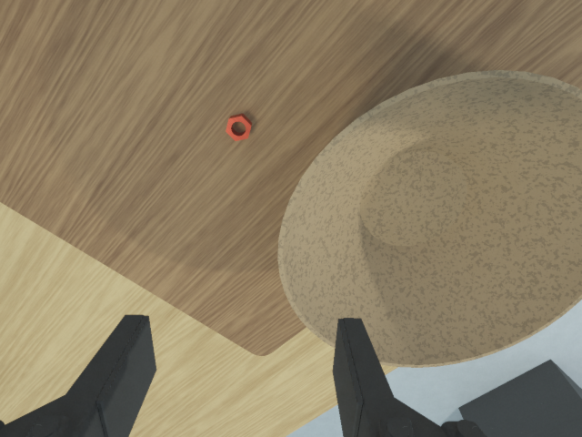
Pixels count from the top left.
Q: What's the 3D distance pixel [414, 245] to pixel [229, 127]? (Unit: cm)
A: 21.9
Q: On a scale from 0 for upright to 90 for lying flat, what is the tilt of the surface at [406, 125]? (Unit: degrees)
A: 42
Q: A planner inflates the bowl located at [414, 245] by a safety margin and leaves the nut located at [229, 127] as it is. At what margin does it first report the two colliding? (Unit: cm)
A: 7.6
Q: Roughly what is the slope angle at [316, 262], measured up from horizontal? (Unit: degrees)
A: 50
